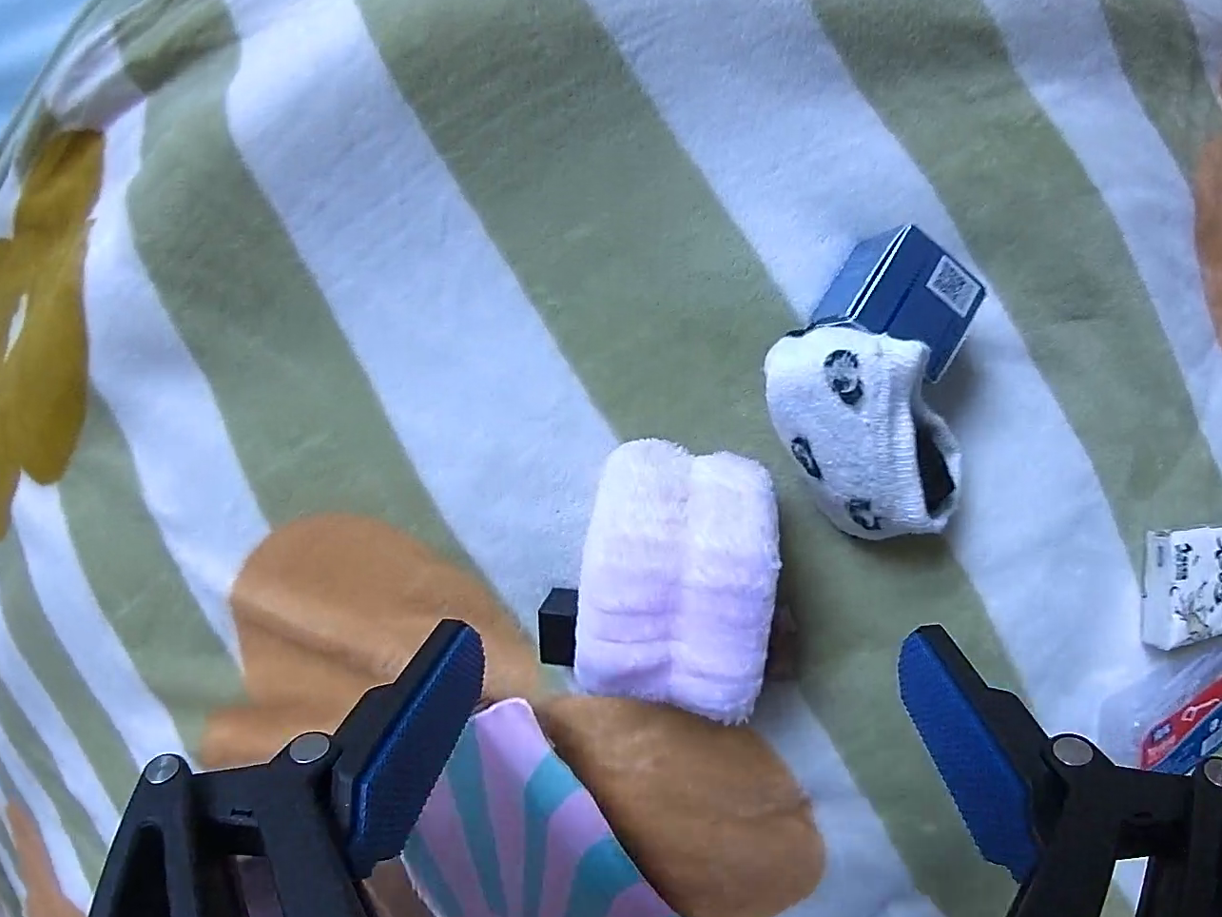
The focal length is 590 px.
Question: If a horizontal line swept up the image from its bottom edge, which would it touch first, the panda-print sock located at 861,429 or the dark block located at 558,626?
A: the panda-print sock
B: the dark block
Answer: B

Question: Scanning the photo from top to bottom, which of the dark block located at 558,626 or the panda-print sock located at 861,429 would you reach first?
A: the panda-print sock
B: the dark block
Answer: A

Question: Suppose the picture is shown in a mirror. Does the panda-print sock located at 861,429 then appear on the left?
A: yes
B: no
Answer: A

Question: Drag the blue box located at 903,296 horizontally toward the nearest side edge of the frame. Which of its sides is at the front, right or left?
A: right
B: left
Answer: A

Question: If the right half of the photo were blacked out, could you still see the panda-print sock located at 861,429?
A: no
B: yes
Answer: A

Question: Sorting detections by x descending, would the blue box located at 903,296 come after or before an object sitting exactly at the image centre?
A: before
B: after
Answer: A

